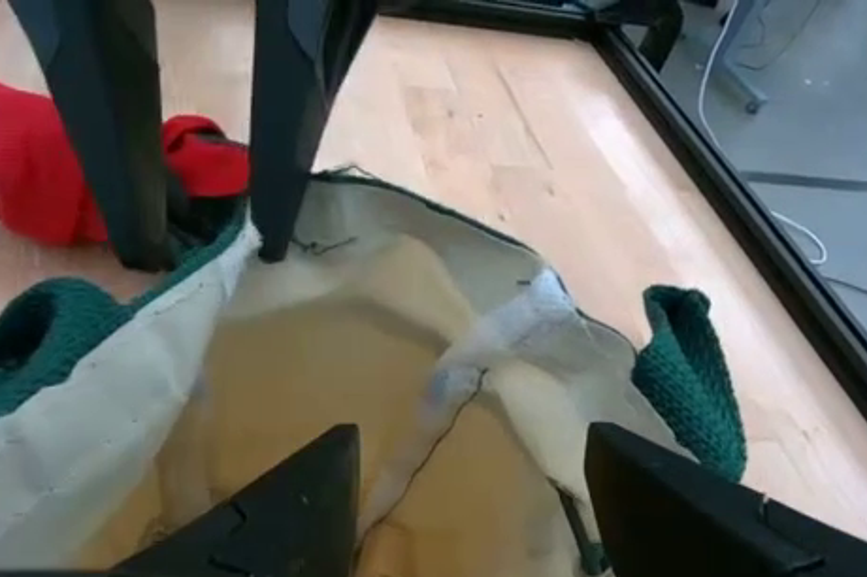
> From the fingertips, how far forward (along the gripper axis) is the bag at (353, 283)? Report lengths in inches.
Around 1.8 in forward.
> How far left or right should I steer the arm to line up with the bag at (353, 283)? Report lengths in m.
Maybe 0.025 m to the left.
